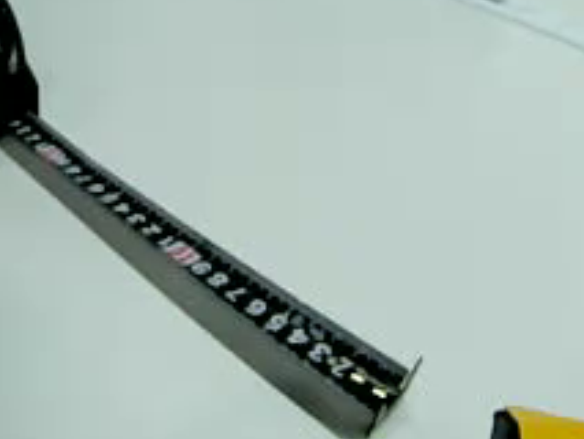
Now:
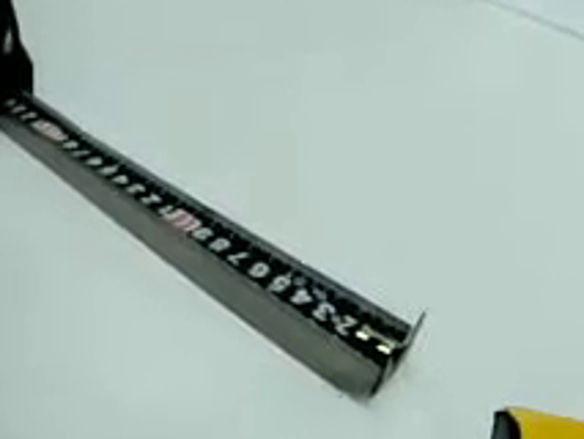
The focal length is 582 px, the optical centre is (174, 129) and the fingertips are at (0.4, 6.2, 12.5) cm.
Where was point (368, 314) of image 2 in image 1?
[364, 356]
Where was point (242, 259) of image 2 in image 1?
[240, 295]
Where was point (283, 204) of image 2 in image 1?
[285, 236]
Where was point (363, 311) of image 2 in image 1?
[359, 353]
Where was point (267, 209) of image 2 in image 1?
[268, 242]
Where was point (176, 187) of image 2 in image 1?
[177, 218]
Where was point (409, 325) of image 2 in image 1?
[406, 369]
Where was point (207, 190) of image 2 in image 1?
[208, 220]
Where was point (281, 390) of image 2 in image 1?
[277, 424]
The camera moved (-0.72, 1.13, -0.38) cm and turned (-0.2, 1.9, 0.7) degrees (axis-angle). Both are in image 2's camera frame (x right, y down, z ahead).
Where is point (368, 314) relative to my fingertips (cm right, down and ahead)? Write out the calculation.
Match in image 1: (364, 356)
Lens distortion: too large to triangulate
Depth by eye: about 18.4 cm
Right of the camera: about 6.6 cm
Down from the camera: about 6.3 cm
From the fingertips = (right, down, depth) - fingertips = (6.6, 6.3, 18.4) - (0.4, 6.2, 12.5) = (6.2, 0.1, 5.9) cm
Between the fingers? no
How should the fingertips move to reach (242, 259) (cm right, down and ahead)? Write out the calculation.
Match in image 1: (240, 295)
Lens distortion: small
Without the rotation = (240, 295) rotated by (0.2, -1.9, -0.7) degrees = (222, 292)
Shift in y = 292 - 259 = 33 px
Pixels from centre = 292 - 129 = 163 px
Depth = (focal length * move down - pixels from centre * move ahead) / shift = (582 * 1.13 - 163 * (-0.38)) / 33 = (657.66 - (-61.94)) / 33 = 719.6 / 33 = 21.8 cm
Right of the camera = (x - centre x) * depth / focal length = (242 - 174) * 21.8 / 582 = 2.5 cm
Down from the camera = (y - centre y) * depth / focal length = (259 - 129) * 21.8 / 582 = 4.9 cm
From the fingertips = (right, down, depth) - fingertips = (2.5, 4.9, 21.8) - (0.4, 6.2, 12.5) = (2.1, -1.3, 9.3) cm
Between the fingers? no
